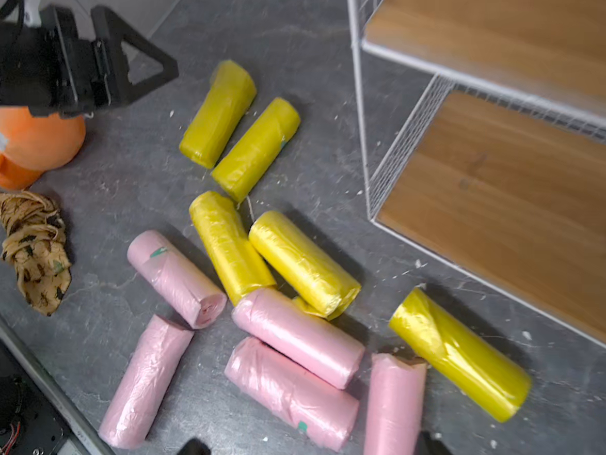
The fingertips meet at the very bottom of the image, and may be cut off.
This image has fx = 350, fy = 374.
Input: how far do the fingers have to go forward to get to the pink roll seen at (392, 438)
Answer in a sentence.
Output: Counting only the direction the gripper points, the pink roll seen at (392, 438) is ahead of the jaw tips by 15.2 centimeters.
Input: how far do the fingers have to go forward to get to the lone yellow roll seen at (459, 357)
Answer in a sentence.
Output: Counting only the direction the gripper points, the lone yellow roll seen at (459, 357) is ahead of the jaw tips by 18.6 centimeters.
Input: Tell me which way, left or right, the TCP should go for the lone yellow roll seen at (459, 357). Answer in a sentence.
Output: To line up with the lone yellow roll seen at (459, 357), the gripper must shift right.
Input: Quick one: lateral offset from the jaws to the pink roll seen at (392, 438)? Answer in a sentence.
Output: To line the gripper up with the pink roll seen at (392, 438), it needs to move 6.6 centimeters to the right.
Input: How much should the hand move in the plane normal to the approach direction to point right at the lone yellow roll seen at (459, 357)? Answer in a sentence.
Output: The gripper should go 12.8 centimeters to the right and 13.3 centimeters down.
